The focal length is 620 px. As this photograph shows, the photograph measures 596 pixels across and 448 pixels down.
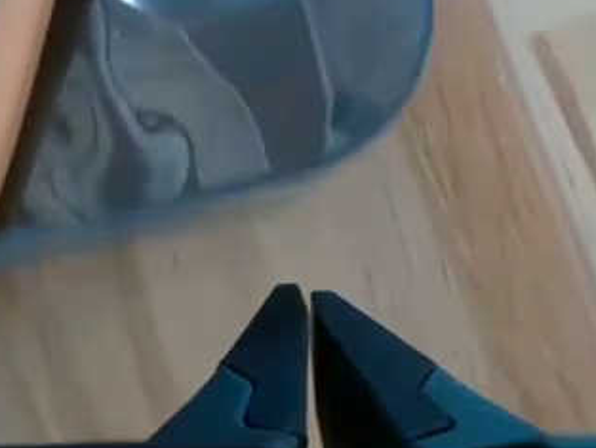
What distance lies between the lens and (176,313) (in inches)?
6.38

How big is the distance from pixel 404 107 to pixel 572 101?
45mm

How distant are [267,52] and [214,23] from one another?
1.7 centimetres

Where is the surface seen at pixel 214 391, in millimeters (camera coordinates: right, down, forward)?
(-9, 18, 67)

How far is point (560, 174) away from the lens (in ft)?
0.548

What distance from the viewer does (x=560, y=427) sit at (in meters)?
0.159

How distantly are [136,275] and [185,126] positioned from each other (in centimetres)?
4.3

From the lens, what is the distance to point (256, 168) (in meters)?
0.167

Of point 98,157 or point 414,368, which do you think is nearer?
point 414,368

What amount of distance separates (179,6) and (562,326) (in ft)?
0.440

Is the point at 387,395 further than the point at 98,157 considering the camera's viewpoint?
No

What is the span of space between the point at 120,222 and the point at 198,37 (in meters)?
0.056

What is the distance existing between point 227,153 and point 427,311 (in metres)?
0.067

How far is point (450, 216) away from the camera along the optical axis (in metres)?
0.166

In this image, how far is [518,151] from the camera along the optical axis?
168mm

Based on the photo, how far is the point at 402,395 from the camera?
0.068 m

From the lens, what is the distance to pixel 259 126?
0.551 feet

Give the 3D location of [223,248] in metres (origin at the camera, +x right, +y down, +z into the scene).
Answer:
(-0.020, 0.007, 0.164)

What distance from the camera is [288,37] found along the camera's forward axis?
171 mm

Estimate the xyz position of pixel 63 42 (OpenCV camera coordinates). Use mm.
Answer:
(-67, -52, 171)

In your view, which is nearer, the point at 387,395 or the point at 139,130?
the point at 387,395
